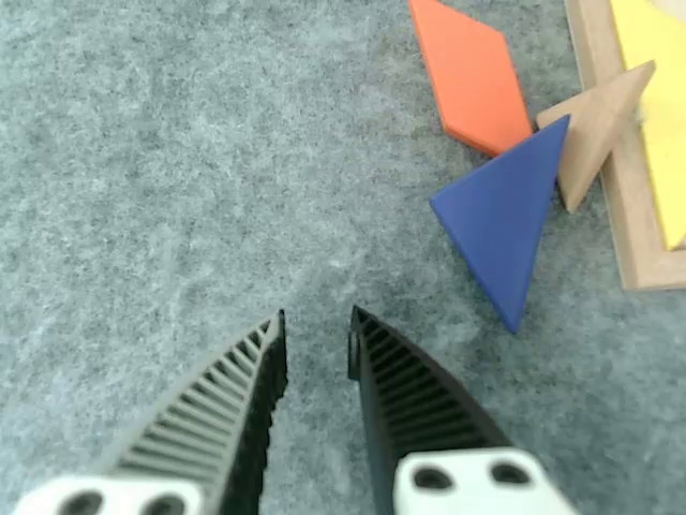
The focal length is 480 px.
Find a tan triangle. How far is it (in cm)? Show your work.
Location: (601, 109)
Opposite edges: (557, 104), (616, 139)
Size in pixels = √((616 - 557)² + (139 - 104)²) = 69 px
Actual size ≈ 2.1 cm
Depth = focal length · actual size / size in pixels = 480 · 2.1 / 69 = 14.6 cm
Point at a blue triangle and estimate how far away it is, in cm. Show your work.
Location: (491, 211)
Opposite edges: (432, 197), (543, 224)
Size in pixels = √((543 - 432)² + (224 - 197)²) = 114 px
Actual size ≈ 3.3 cm
Depth = focal length · actual size / size in pixels = 480 · 3.3 / 114 = 13.9 cm
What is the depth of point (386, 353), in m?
0.111
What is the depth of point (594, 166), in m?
0.146
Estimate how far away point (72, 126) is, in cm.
16.9
